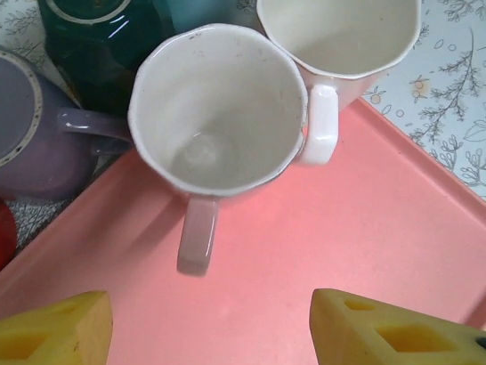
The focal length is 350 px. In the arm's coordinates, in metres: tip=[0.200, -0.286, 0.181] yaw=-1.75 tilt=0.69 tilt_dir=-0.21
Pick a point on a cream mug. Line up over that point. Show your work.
Cream mug: at (220, 104)
Going straight down, the gripper lands at: (204, 279)
Gap right in the image ≈ 0.011 m
Gap up in the image ≈ 0.111 m
Image right, in the arm's axes = (cos(yaw), sin(yaw)) = (cos(-1.75), sin(-1.75)) = (-0.178, -0.984)
Image up, in the arm's axes = (-sin(yaw), cos(yaw)) = (0.984, -0.178)
Move = gap right · image right + gap up · image up = 0.011 · (-0.178, -0.984) + 0.111 · (0.984, -0.178) = (0.107, -0.031) m
New position = tip + move = (0.200, -0.286) + (0.107, -0.031) = (0.307, -0.317) m
Length of the move = √(0.107² + (-0.031)²) = 0.111 m
Lined up to begin with (within 0.02 m)? 0.111 ≥ 0.02, so no
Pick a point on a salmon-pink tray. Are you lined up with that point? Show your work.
Salmon-pink tray: at (377, 224)
Going straight down, the gripper lands at: (204, 279)
Gap right in the image ≈ 0.132 m
Gap up in the image ≈ 0.037 m
Image right, in the arm's axes = (cos(yaw), sin(yaw)) = (cos(-1.75), sin(-1.75)) = (-0.178, -0.984)
Image up, in the arm's axes = (-sin(yaw), cos(yaw)) = (0.984, -0.178)
Move = gap right · image right + gap up · image up = 0.132 · (-0.178, -0.984) + 0.037 · (0.984, -0.178) = (0.013, -0.136) m
New position = tip + move = (0.200, -0.286) + (0.013, -0.136) = (0.213, -0.422) m
Length of the move = √(0.013² + (-0.136)²) = 0.137 m
Lined up (within 0.02 m)? 0.137 ≥ 0.02, so no
